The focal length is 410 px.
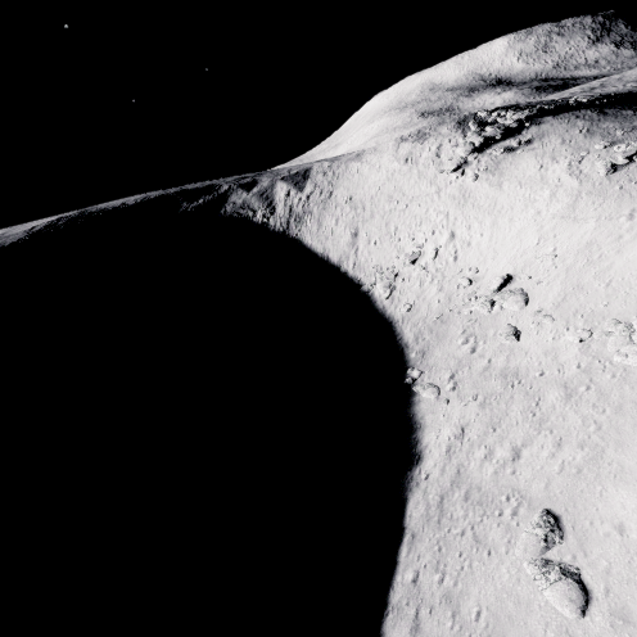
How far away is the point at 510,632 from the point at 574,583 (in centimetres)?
204

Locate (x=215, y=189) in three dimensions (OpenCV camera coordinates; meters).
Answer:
(-12.95, -16.48, 54.23)

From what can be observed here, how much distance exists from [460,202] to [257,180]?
93.8ft

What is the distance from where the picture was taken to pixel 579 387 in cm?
1633

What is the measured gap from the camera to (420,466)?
1725 centimetres

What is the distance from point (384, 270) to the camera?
35.0m

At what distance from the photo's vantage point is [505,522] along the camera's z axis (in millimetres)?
12646

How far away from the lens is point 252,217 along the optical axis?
4767cm

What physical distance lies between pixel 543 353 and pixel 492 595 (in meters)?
12.4

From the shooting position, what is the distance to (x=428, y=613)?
10983 mm

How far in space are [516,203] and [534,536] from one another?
26.2 metres

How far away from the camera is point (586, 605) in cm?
921

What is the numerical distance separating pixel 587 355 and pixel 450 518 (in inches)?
393

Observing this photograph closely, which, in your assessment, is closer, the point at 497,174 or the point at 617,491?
the point at 617,491

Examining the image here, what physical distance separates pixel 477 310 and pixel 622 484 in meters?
15.5

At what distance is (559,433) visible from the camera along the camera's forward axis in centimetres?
1492

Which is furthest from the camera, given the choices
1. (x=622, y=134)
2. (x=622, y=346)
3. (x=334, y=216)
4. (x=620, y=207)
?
(x=334, y=216)

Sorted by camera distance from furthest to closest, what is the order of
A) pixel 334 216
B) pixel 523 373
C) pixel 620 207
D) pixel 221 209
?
pixel 221 209, pixel 334 216, pixel 620 207, pixel 523 373

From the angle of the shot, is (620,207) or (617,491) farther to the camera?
(620,207)

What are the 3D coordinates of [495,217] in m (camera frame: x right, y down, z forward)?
(13.85, -7.82, 31.33)

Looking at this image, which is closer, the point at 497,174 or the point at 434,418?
the point at 434,418

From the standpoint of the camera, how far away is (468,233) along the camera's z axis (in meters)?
32.1

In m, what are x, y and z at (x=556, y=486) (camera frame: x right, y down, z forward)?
(7.90, 5.53, 12.88)
